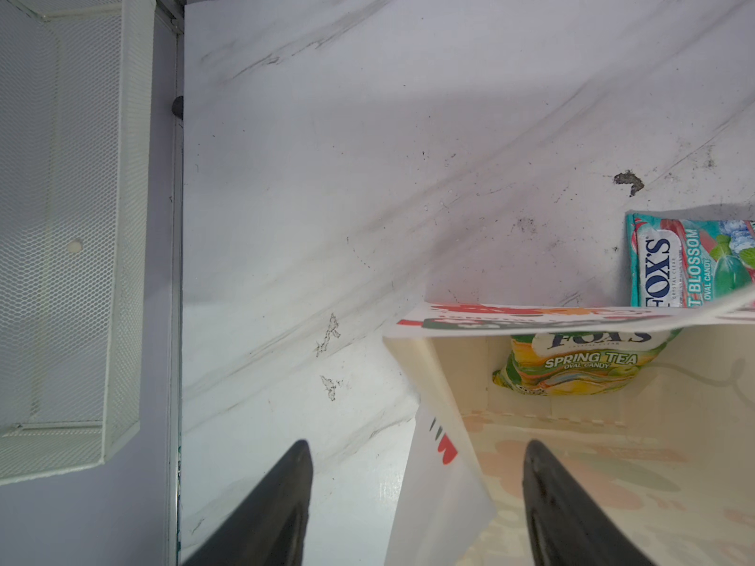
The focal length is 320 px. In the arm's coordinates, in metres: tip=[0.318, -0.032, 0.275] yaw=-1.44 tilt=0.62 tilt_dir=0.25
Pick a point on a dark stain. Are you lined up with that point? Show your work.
Dark stain: pixel (624, 178)
Spot straight below the gripper: (436, 367)
Error right in the picture ≈ 0.213 m
Error up in the picture ≈ 0.193 m
Picture right, in the arm's axes = (cos(yaw), sin(yaw)) = (cos(-1.44), sin(-1.44)) = (0.130, -0.991)
Picture up, in the arm's axes = (-sin(yaw), cos(yaw)) = (0.991, 0.130)
Move = error right × picture right + error up × picture up = 0.213 × (0.130, -0.991) + 0.193 × (0.991, 0.130) = (0.219, -0.186) m
New position = tip + move = (0.318, -0.032) + (0.219, -0.186) = (0.537, -0.218) m
Length of the move = √(0.219² + (-0.186)²) = 0.287 m
Lined up (within 0.02 m)? 0.287 ≥ 0.02, so no
